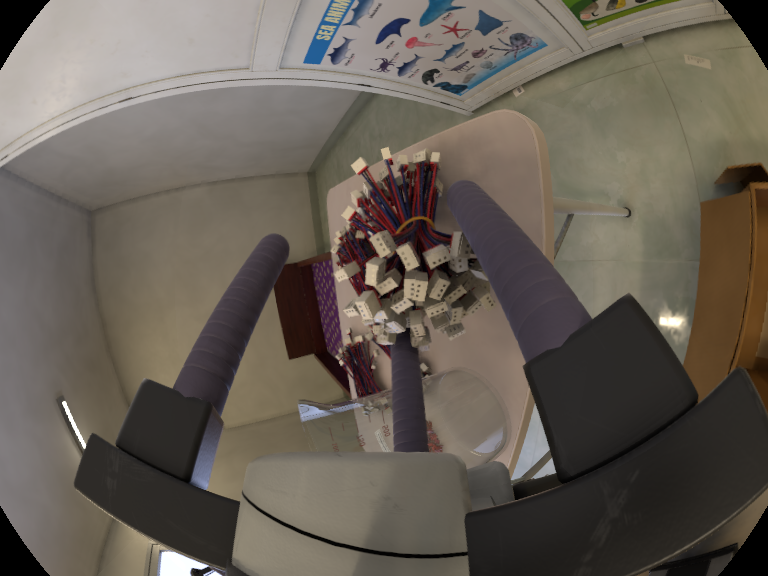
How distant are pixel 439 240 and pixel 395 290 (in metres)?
0.044

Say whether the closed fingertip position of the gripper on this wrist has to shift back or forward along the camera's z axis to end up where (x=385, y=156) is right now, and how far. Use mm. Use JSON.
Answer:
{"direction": "forward", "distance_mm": 22}

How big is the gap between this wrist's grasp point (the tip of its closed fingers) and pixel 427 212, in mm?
49

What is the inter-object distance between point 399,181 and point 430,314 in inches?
4.72

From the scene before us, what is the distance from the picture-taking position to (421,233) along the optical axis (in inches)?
6.12

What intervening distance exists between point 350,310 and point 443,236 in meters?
0.064

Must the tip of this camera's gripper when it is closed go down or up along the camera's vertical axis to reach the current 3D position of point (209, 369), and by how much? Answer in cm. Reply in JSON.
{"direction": "down", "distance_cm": 3.7}

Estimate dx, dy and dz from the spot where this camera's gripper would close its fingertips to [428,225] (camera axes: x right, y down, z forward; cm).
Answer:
(2.9, -2.4, 1.6)

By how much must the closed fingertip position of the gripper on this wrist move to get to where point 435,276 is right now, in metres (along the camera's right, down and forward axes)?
(0.025, 0.009, -0.026)

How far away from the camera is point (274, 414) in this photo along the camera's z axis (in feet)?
8.209

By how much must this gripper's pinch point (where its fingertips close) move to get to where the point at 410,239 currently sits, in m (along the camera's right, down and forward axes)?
(0.018, -0.014, 0.011)

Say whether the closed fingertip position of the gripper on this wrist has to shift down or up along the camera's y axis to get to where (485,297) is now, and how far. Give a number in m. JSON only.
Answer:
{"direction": "down", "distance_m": 0.018}

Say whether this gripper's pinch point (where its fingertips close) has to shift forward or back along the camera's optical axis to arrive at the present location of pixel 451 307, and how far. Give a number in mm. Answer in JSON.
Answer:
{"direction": "back", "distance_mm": 22}

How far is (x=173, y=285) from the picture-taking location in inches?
78.67

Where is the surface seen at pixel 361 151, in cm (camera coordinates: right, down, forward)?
(-15.1, -91.9, 162.6)

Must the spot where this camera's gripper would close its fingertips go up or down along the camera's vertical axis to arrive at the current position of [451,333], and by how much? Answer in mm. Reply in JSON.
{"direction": "down", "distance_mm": 38}

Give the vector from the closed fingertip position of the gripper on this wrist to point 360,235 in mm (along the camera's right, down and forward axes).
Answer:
(-26, -49, 174)

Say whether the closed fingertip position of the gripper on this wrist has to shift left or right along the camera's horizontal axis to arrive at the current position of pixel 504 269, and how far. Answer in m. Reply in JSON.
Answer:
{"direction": "right", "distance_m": 0.031}

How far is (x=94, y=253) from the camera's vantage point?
1509 mm

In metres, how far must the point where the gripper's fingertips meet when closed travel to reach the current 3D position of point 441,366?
0.163
